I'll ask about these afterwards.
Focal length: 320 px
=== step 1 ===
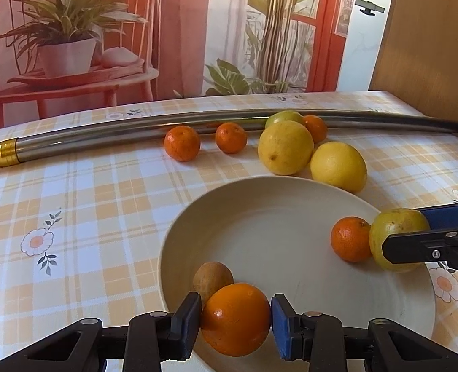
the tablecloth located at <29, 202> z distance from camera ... 0.261 meters
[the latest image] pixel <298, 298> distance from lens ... 0.202 meters
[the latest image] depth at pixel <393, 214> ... 0.192 meters
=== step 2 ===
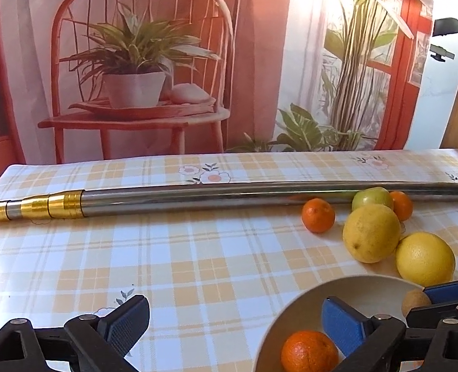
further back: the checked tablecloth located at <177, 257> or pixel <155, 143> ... Pixel <155, 143>
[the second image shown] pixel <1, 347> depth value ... 0.066 meters
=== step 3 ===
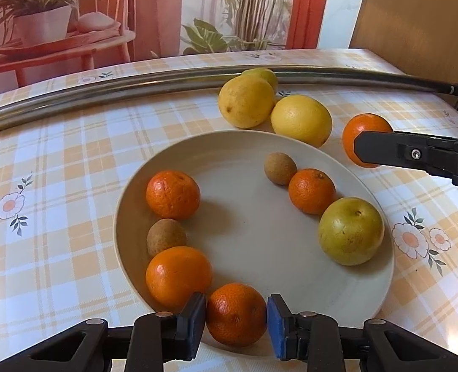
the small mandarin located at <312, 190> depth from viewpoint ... 0.230 meters
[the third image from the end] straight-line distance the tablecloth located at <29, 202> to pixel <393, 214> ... 0.310 meters
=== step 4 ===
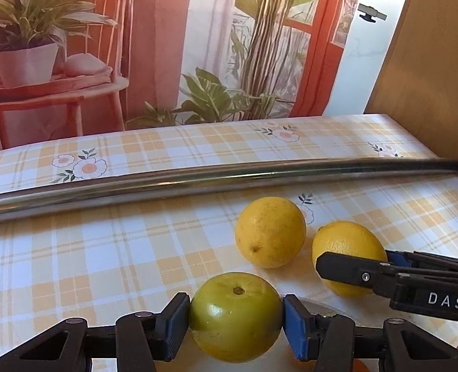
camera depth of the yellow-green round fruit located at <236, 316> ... 0.120 meters
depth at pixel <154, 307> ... 0.210 meters
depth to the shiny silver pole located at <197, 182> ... 0.292 meters
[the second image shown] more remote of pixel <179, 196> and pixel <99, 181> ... Pixel <99, 181>
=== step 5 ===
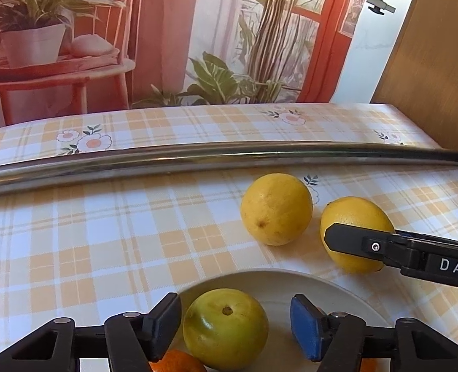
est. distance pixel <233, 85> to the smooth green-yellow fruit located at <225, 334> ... 0.640 meters
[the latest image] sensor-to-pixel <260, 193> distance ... 0.229 meters
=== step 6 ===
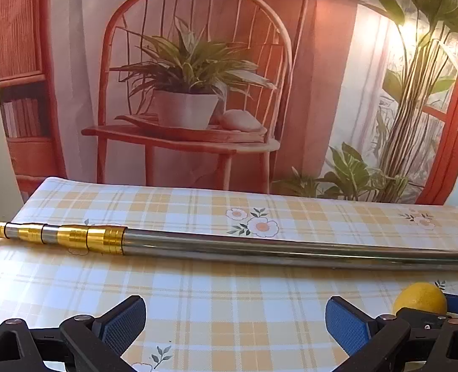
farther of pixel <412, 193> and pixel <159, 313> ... Pixel <412, 193>
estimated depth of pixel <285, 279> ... 0.306 meters
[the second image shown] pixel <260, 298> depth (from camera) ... 0.245 meters
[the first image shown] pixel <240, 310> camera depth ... 0.132 meters
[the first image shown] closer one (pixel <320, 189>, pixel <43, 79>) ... Pixel <320, 189>
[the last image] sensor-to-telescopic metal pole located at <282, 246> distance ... 0.311 meters
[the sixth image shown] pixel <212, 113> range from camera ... 0.676 meters
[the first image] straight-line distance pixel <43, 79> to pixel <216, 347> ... 0.740 meters
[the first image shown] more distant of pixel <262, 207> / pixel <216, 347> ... Pixel <262, 207>
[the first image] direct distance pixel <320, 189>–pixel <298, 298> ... 0.108 meters
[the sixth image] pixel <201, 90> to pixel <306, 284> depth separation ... 0.350 meters
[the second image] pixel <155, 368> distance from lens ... 0.187 meters
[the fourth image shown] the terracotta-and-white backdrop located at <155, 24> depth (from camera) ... 0.561 meters
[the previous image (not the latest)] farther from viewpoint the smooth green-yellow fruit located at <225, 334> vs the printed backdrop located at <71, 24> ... The printed backdrop
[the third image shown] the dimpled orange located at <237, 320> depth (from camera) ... 0.132 meters
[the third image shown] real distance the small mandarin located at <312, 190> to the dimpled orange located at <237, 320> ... 0.128 meters
